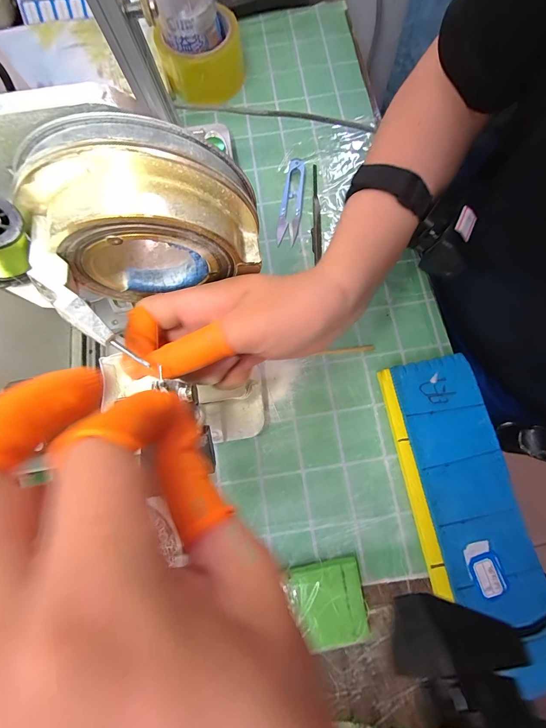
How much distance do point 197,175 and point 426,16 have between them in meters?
0.606

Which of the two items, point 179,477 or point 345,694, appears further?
point 345,694

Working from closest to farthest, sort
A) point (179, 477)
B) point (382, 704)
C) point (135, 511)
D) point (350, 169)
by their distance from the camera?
1. point (135, 511)
2. point (179, 477)
3. point (382, 704)
4. point (350, 169)

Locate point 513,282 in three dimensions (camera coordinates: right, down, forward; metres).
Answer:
(0.200, -0.068, 0.244)

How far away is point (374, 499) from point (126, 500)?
254mm

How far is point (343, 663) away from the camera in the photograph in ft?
0.875

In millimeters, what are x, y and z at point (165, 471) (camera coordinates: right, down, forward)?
(-37, 37, 116)

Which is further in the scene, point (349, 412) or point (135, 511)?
point (349, 412)

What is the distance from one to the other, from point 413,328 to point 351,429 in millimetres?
120

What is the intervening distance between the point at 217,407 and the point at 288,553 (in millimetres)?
139

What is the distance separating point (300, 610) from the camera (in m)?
0.263

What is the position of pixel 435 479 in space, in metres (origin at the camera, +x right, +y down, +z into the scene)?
(0.135, 0.094, 0.258)

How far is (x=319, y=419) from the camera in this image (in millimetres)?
300

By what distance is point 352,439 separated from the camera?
0.965ft

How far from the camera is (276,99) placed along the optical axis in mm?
374

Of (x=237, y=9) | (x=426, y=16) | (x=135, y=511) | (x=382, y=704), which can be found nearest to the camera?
(x=135, y=511)

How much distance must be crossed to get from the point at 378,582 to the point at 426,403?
15.6 cm

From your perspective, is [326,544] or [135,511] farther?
[326,544]

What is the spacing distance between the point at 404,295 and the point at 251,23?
428 mm

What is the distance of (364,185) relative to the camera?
23.0 cm

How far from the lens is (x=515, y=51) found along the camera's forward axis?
8.02 inches

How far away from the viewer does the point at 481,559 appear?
246 mm

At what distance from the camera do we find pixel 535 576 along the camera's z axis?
242 millimetres
